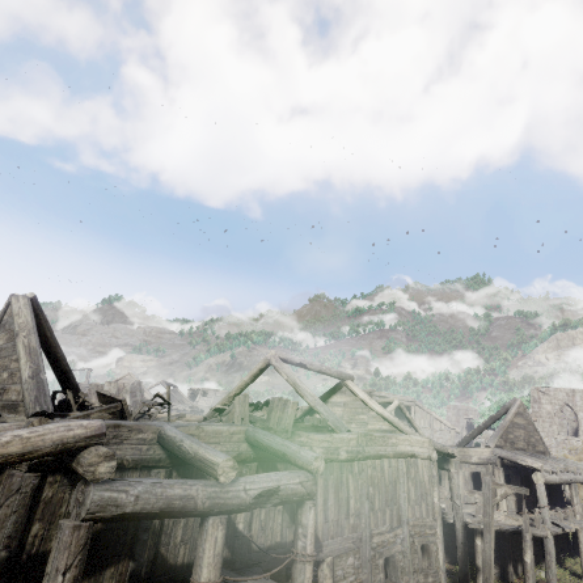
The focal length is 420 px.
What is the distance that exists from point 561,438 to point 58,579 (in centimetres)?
4154

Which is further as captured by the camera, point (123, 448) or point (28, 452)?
point (123, 448)

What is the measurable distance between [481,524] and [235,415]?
13382 millimetres

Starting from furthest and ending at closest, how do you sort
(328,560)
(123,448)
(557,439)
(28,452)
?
(557,439) > (328,560) > (123,448) > (28,452)

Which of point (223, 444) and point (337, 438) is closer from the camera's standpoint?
point (223, 444)

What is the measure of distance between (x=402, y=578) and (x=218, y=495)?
1019 centimetres

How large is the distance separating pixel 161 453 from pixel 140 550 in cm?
176

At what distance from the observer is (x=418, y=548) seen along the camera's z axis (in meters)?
14.5

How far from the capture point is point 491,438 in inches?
863

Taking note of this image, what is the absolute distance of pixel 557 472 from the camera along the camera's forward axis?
66.7 ft

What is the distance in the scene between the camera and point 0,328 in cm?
1213

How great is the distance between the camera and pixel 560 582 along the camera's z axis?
19422mm

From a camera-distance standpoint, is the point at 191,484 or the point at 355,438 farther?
the point at 355,438

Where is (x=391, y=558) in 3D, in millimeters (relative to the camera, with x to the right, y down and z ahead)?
(3381, 9051, 13604)

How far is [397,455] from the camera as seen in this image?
1477cm

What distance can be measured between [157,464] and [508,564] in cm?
1905

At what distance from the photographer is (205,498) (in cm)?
697

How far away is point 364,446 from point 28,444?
10.5 meters

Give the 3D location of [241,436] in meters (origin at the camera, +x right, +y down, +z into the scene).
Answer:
(-1.19, 3.66, 10.39)

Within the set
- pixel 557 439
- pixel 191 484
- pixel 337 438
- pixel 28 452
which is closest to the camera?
pixel 28 452

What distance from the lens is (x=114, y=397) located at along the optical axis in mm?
10304

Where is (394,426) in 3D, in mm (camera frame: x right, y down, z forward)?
(4522, 5931, 17628)

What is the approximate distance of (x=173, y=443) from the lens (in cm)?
848
